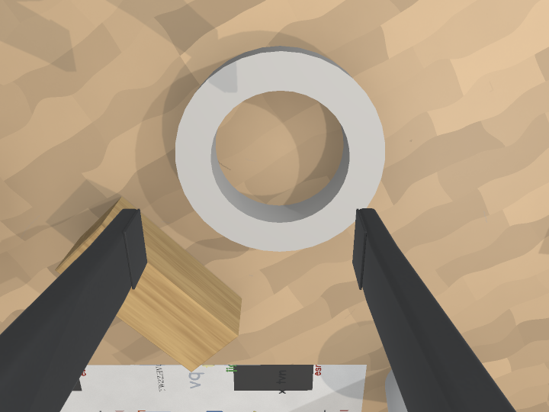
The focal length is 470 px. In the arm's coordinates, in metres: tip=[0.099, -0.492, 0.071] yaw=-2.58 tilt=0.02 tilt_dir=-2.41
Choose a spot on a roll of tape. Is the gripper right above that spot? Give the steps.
Roll of tape: at (308, 213)
Going straight down, the gripper lands at: (258, 127)
Gap right in the picture ≈ 0.029 m
Gap up in the picture ≈ -0.046 m
Picture right, in the arm's axes = (cos(yaw), sin(yaw)) = (cos(-2.58), sin(-2.58)) = (-0.846, -0.533)
Picture up, in the arm's axes = (-sin(yaw), cos(yaw)) = (0.533, -0.846)
Move = gap right * picture right + gap up * picture up = 0.029 * (-0.846, -0.533) + (-0.046) * (0.533, -0.846) = (-0.049, 0.023) m
Target = tip + move = (0.099, -0.492) + (-0.049, 0.023) = (0.050, -0.469) m
Distance to move = sqrt((-0.049)^2 + 0.023^2) = 0.054 m
Lined up (within 0.02 m)? 0.054 >= 0.02, so no
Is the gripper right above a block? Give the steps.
Block: at (172, 296)
Going straight down, the gripper lands at: (258, 127)
Gap right in the picture ≈ -0.050 m
Gap up in the picture ≈ -0.089 m
Picture right, in the arm's axes = (cos(yaw), sin(yaw)) = (cos(-2.58), sin(-2.58)) = (-0.846, -0.533)
Picture up, in the arm's axes = (-sin(yaw), cos(yaw)) = (0.533, -0.846)
Move = gap right * picture right + gap up * picture up = -0.050 * (-0.846, -0.533) + (-0.089) * (0.533, -0.846) = (-0.005, 0.102) m
Target = tip + move = (0.099, -0.492) + (-0.005, 0.102) = (0.094, -0.390) m
Distance to move = sqrt((-0.005)^2 + 0.102^2) = 0.102 m
Lined up (within 0.02 m)? 0.102 >= 0.02, so no
